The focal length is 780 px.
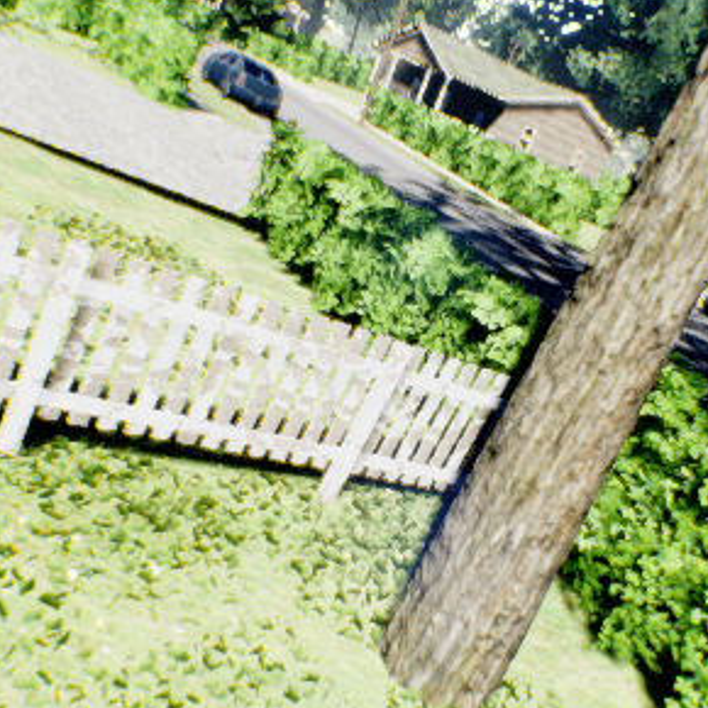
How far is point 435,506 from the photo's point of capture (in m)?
7.16

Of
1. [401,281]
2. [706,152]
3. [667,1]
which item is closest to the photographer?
[706,152]

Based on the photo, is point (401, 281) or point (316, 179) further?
point (316, 179)

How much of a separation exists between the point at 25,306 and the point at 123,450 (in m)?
1.49

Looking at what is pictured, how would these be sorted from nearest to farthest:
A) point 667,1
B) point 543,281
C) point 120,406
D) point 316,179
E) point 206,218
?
point 120,406 → point 316,179 → point 206,218 → point 543,281 → point 667,1

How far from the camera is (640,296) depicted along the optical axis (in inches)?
155

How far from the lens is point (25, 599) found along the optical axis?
4.26m

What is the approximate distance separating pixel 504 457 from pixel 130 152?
39.3 feet

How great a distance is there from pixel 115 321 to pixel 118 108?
14.6m

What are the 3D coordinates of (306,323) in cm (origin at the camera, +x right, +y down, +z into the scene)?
(-59, -40, 1046)

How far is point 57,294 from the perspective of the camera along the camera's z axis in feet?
16.0

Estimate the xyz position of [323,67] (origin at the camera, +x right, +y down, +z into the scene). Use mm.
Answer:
(-2464, -26140, 72769)

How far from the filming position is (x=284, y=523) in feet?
19.6

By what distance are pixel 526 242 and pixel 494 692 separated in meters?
22.6

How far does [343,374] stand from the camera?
19.9 ft

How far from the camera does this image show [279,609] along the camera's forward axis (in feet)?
16.6

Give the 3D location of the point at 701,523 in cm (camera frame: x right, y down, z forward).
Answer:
(250, 121, 535)

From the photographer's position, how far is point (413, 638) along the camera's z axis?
476 cm

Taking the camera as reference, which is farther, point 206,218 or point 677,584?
point 206,218

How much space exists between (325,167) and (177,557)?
7470mm

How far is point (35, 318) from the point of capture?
729cm

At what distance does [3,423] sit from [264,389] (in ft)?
5.64

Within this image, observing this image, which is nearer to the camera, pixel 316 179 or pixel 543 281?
pixel 316 179
